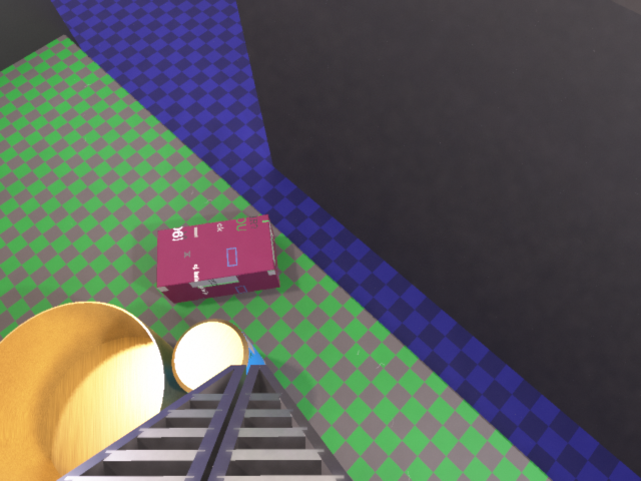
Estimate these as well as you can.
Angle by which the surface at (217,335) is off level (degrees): 0
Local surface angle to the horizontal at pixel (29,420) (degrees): 86
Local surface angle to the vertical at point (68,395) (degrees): 90
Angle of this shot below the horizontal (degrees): 64
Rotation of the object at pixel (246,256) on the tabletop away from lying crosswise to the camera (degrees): 8
